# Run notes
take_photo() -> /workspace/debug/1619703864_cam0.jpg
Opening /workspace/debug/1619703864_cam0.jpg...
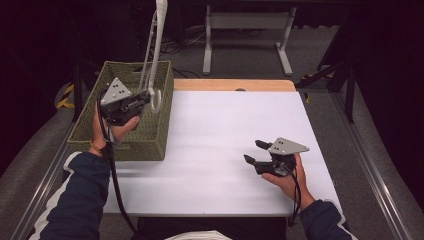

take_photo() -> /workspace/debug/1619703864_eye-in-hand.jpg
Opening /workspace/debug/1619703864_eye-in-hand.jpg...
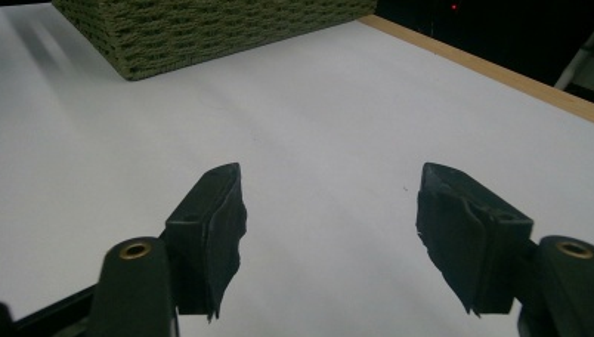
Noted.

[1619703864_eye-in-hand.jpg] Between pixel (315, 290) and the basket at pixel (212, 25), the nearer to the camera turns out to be pixel (315, 290).
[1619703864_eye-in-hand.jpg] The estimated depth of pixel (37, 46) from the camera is 34.5 cm.
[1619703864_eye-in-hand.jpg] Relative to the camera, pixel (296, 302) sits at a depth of 16.4 cm.
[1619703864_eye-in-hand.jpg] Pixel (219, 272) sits 7.6 cm from the camera.
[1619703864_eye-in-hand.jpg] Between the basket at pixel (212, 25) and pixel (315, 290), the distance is 28.1 cm.
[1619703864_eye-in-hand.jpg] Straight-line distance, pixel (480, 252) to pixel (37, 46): 44.7 cm.
